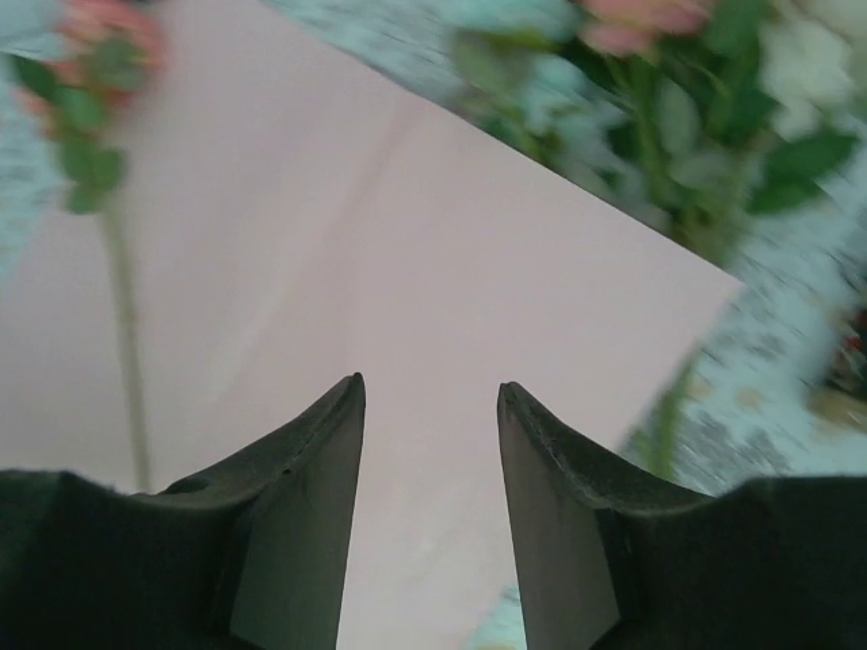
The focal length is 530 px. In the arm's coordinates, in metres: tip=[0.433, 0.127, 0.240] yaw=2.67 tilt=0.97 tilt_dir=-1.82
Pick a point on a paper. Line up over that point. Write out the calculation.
Paper: at (332, 229)
Where the gripper would land: (533, 373)
Offset right in the picture ~ -0.153 m
Offset up in the picture ~ 0.108 m
Picture right, in the arm's axes = (cos(yaw), sin(yaw)) = (cos(2.67), sin(2.67)) = (-0.891, 0.454)
Picture up, in the arm's axes = (-sin(yaw), cos(yaw)) = (-0.454, -0.891)
Move = offset right * picture right + offset up * picture up = -0.153 * (-0.891, 0.454) + 0.108 * (-0.454, -0.891) = (0.087, -0.166) m
Target = tip + move = (0.433, 0.127) + (0.087, -0.166) = (0.520, -0.039) m
Length of the move = sqrt(0.087**2 + (-0.166)**2) = 0.187 m
Already lined up (within 0.02 m)? 0.187 >= 0.02, so no
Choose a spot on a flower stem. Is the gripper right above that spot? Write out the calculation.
Flower stem: at (113, 229)
Where the gripper would land: (533, 373)
Offset right in the picture ~ -0.370 m
Offset up in the picture ~ 0.122 m
Picture right, in the arm's axes = (cos(yaw), sin(yaw)) = (cos(2.67), sin(2.67)) = (-0.891, 0.454)
Picture up, in the arm's axes = (-sin(yaw), cos(yaw)) = (-0.454, -0.891)
Move = offset right * picture right + offset up * picture up = -0.370 * (-0.891, 0.454) + 0.122 * (-0.454, -0.891) = (0.274, -0.277) m
Target = tip + move = (0.433, 0.127) + (0.274, -0.277) = (0.707, -0.150) m
Length of the move = sqrt(0.274**2 + (-0.277)**2) = 0.390 m
Lined up (within 0.02 m)? 0.390 >= 0.02, so no
